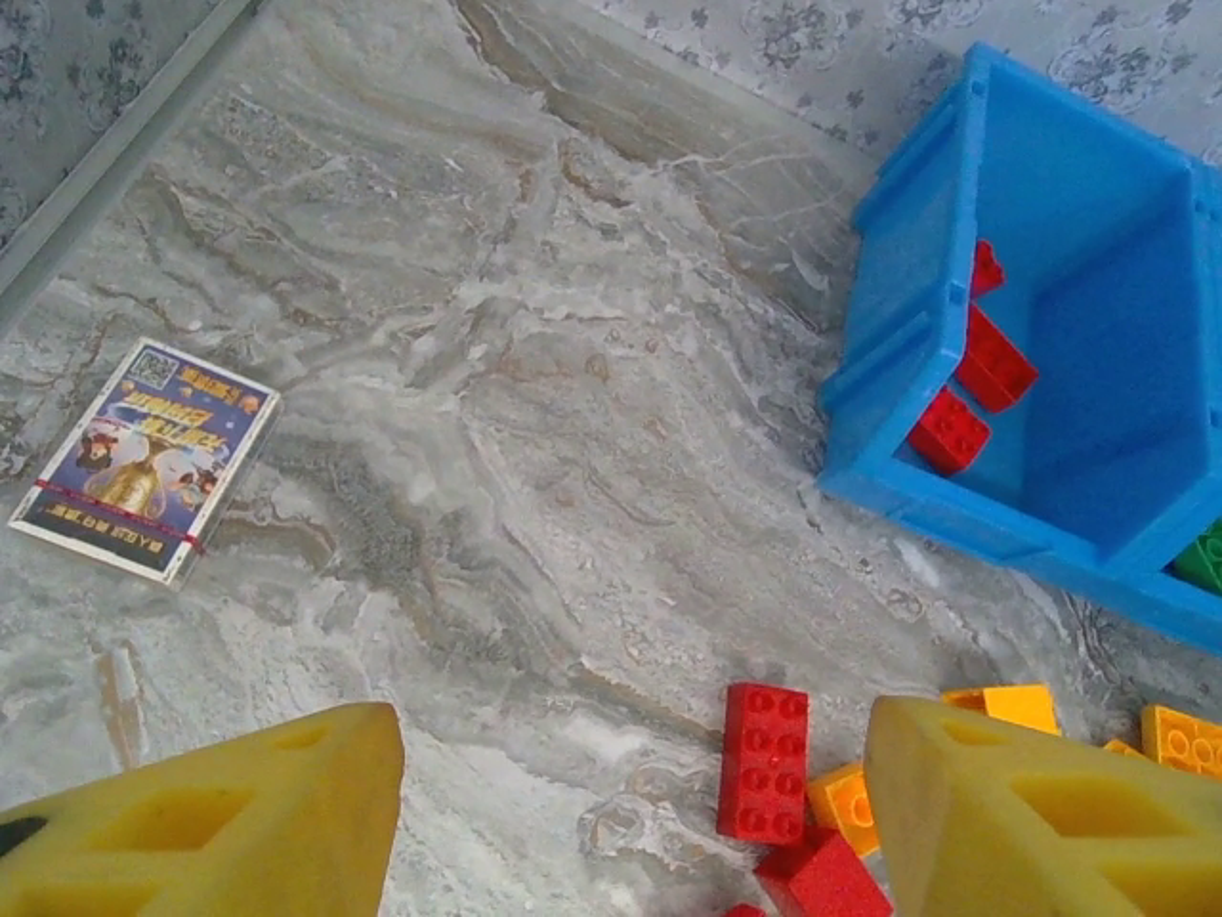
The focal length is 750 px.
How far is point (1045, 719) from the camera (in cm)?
35.5
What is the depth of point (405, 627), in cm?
31.6
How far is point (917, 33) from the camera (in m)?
0.448
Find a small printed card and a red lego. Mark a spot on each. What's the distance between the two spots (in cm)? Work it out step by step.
Small printed card: pixel (128, 491), depth ≈ 28.5 cm
Red lego: pixel (760, 807), depth ≈ 31.5 cm
Gap across the image ≈ 28.2 cm
Depth gap = 31.5 - 28.5 = 3.0 cm
Total distance = sqrt(gap across the image^2 + depth gap^2) = sqrt(28.2^2 + 3.0^2) = 28.4 cm
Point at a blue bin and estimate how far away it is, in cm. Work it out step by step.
Pixel: (1093, 486)
Edges: (987, 558), (1157, 140)
Apparent size = sqrt((1157 - 987)^2 + (558 - 140)^2) = 451 px
True size ≈ 24.8 cm
Distance from the camera = focal length * true size / apparent size = 750 * 24.8 / 451 = 41.2 cm
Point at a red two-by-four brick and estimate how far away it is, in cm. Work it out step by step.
Pixel: (948, 438)
Edges: (924, 458), (971, 411)
Apparent size = sqrt((971 - 924)^2 + (458 - 411)^2) = 66 px
True size ≈ 3.6 cm
Distance from the camera = focal length * true size / apparent size = 750 * 3.6 / 66 = 40.9 cm
